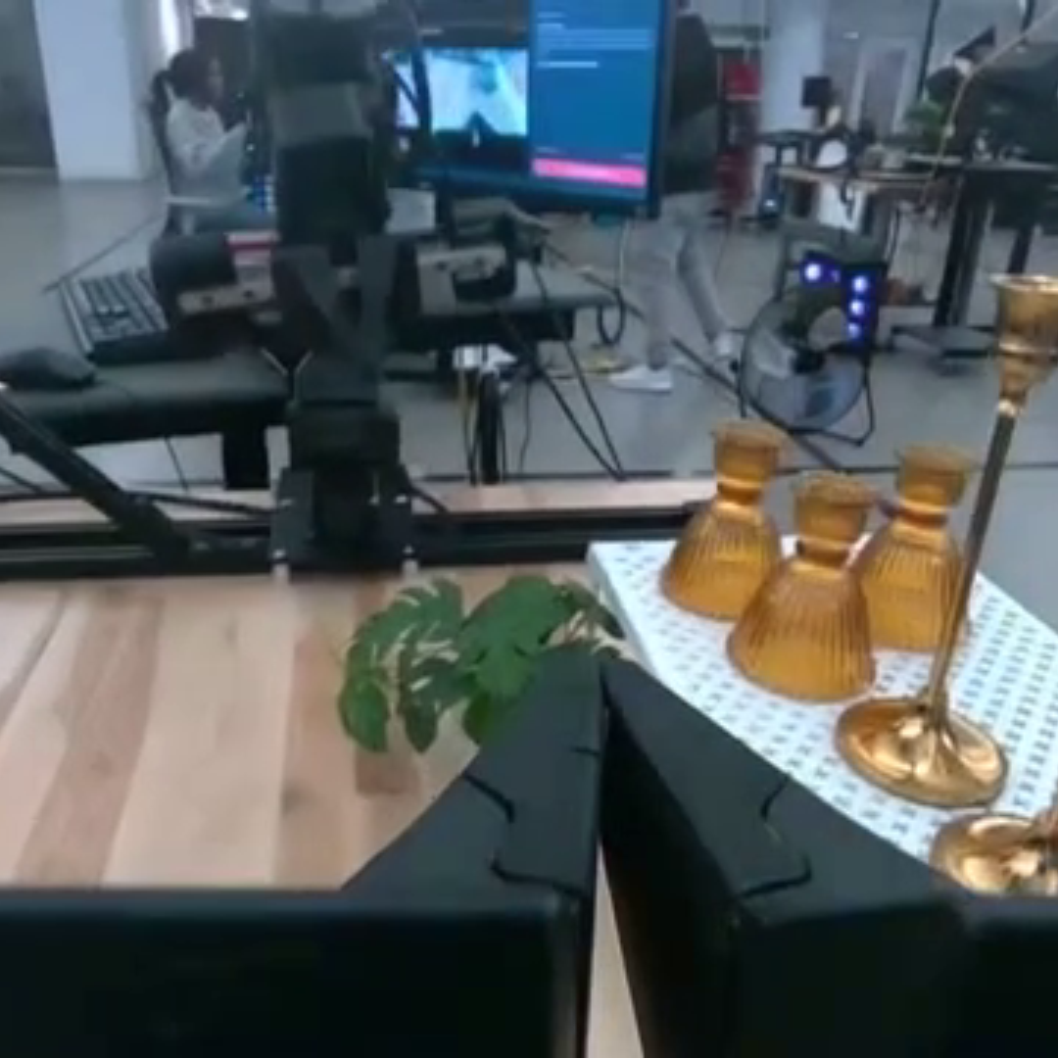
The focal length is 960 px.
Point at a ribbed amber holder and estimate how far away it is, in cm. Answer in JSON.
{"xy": [803, 633], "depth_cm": 43.1}
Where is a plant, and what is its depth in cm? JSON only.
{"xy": [442, 659], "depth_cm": 52.8}
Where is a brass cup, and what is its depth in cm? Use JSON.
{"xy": [1006, 853], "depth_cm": 32.8}
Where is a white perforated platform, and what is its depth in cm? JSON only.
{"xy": [1024, 674], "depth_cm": 45.3}
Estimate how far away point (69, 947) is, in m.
0.035
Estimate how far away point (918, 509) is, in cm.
46.6
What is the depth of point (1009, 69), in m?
3.983
